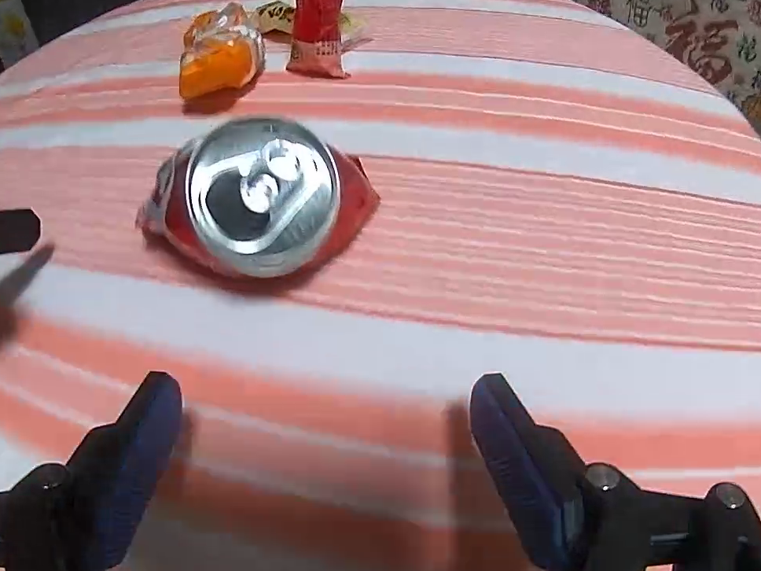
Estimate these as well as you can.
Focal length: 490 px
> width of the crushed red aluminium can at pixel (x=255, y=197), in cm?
7 centimeters
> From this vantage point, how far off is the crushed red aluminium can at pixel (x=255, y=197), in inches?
6 inches
